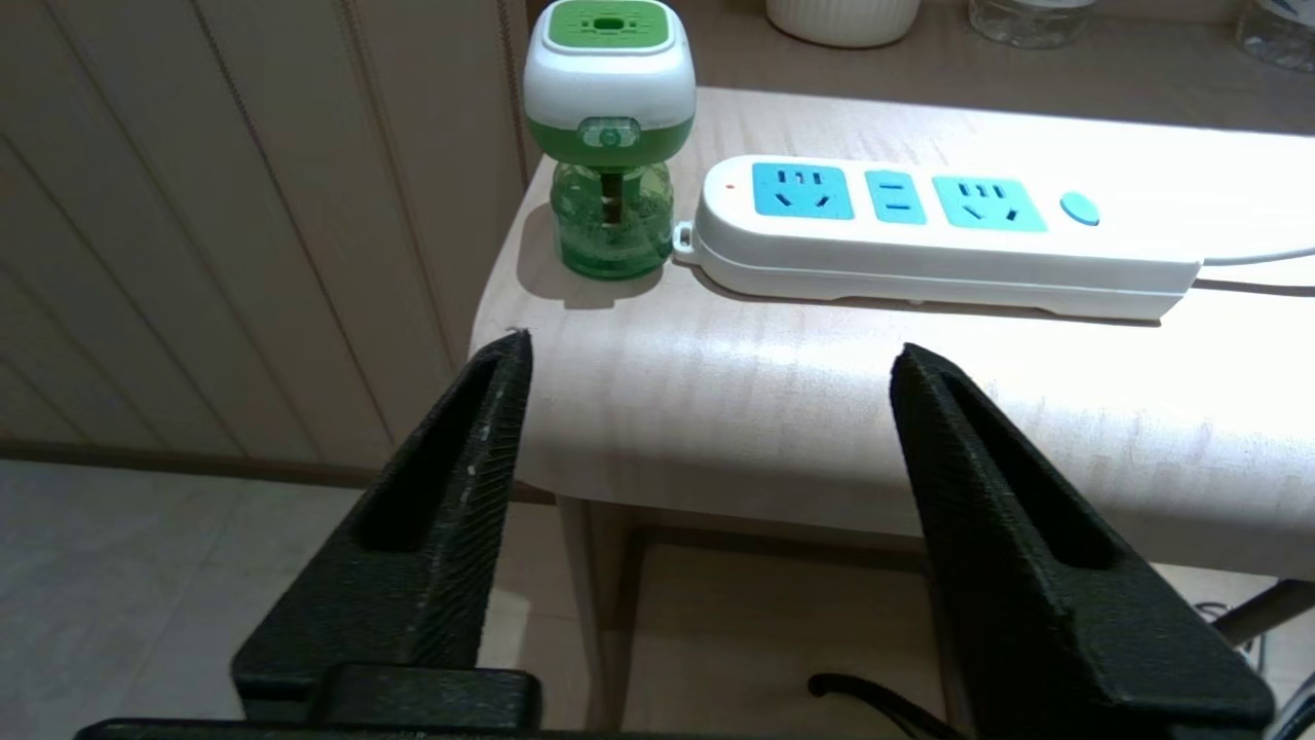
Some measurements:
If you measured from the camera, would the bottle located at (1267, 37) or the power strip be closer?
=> the power strip
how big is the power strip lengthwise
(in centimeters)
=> approximately 16.7 cm
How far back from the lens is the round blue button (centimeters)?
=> approximately 23.4 cm
